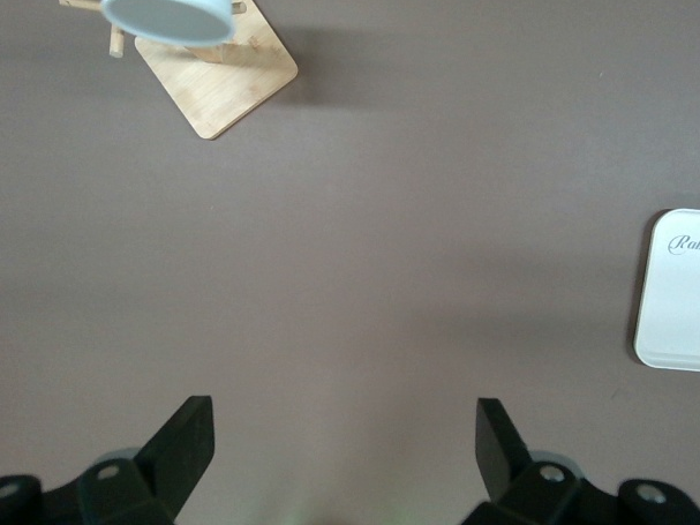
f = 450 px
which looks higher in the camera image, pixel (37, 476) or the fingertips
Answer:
The fingertips are higher in the camera image.
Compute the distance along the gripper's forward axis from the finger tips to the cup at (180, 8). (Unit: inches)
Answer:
That'd be 7.5 inches.
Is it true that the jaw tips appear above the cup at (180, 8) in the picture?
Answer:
No.
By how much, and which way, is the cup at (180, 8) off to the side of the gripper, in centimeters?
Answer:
Just about 13.5 centimeters left.
